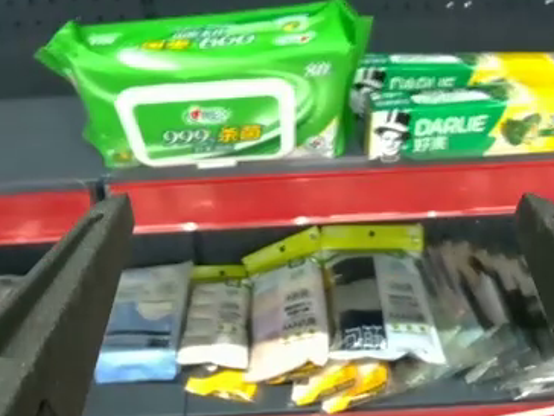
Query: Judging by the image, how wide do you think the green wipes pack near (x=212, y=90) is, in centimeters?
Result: 10.6 cm
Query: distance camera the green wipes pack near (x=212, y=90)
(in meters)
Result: 0.322 m
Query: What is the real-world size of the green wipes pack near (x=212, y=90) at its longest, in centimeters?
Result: 17.8 cm
